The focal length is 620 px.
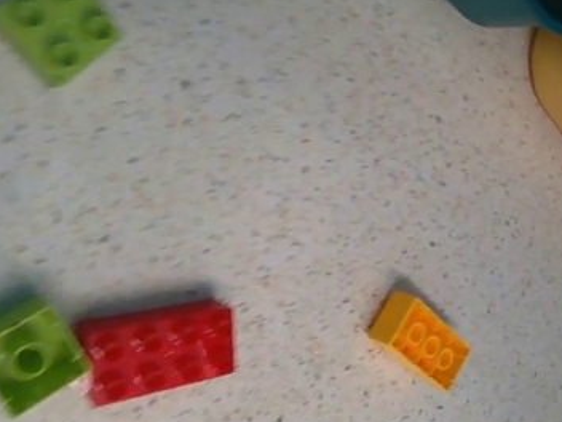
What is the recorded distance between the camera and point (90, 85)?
259mm

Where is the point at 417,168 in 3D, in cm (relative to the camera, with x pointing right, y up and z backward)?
(7.9, 2.4, -35.6)

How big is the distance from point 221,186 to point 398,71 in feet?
0.401

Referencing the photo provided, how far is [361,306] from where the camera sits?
13.61 inches

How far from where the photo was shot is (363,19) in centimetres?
32.4

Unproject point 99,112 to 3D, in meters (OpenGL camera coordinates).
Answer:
(-0.072, 0.039, -0.262)

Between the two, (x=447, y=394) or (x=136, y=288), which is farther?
(x=447, y=394)

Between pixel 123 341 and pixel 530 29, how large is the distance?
0.315m

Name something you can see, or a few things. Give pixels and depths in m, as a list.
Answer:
- orange brick [420, 341]: 0.345 m
- red brick [155, 350]: 0.261 m

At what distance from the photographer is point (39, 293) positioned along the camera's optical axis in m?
0.257

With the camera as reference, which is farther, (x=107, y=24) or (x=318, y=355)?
(x=318, y=355)

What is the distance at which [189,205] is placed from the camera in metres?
0.286

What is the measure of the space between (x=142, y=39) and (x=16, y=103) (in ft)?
0.183

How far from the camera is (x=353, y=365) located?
347mm

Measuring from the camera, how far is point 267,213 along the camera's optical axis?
307 millimetres

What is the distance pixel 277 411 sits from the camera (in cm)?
32.3

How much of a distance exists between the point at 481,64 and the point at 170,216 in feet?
0.707
